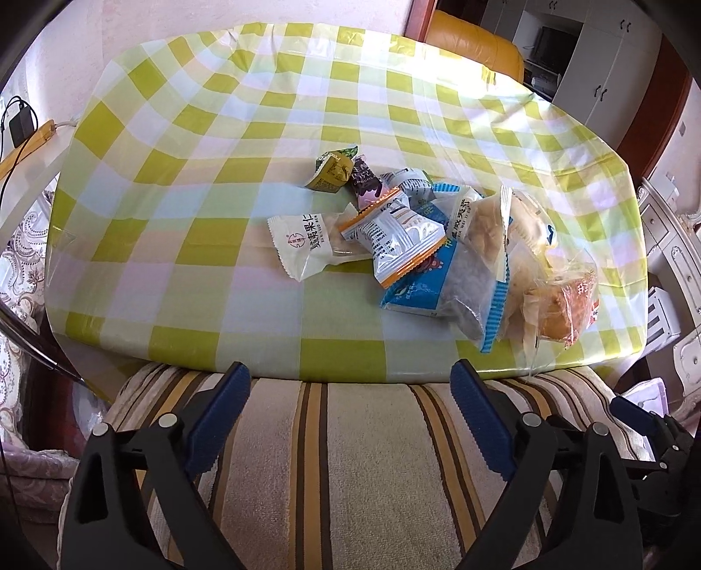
Input: Give me the depth of the striped cushion near 351,460.
1: 0.462 meters 2: 0.107 meters 3: 0.174 meters 4: 0.284 meters
Output: 2
Input: Tell me how far into the scene the blue packet near 416,293 sits, measured from the camera.
1: 0.105 meters 2: 0.177 meters
Output: 2
Input: Is the point at 306,366 less than 0.2 meters away from where the picture was taken?
1: No 2: Yes
Output: 2
Input: which one is more distant the orange-edged packet near 394,237 or the green-checked table near 175,197
1: the green-checked table 2: the orange-edged packet
Output: 1
Input: Say the depth of the white packet near 306,237.
1: 0.067 meters 2: 0.141 meters 3: 0.097 meters 4: 0.204 meters
Output: 4
Input: Depth comparison between the point at 292,418 and the point at 310,464: which is farther?
1: the point at 310,464 2: the point at 292,418
Output: 2
Input: Tell me how far into the scene the point at 185,300 sits, measured from the camera.
1: 0.176 meters 2: 0.307 meters
Output: 1
Input: Depth reading at the point at 343,321?
1: 0.188 meters 2: 0.404 meters 3: 1.852 meters 4: 0.865 meters
Output: 1
